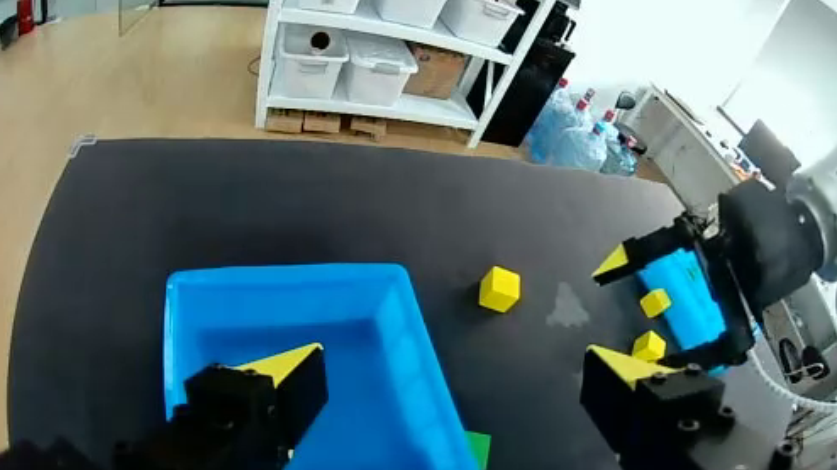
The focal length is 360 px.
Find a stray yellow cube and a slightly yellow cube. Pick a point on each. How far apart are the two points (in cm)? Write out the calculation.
Stray yellow cube: at (498, 290), depth ~ 33.3 cm
Slightly yellow cube: at (649, 348), depth ~ 35.9 cm
Offset in the image plane ~ 20.8 cm
Depth offset = 35.9 - 33.3 = 2.6 cm
Total distance = sqrt(offset in the image plane**2 + depth offset**2) = sqrt(20.8**2 + 2.6**2) = 21.0 cm
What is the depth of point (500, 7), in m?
1.327
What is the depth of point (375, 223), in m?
0.363
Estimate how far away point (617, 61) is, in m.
2.384
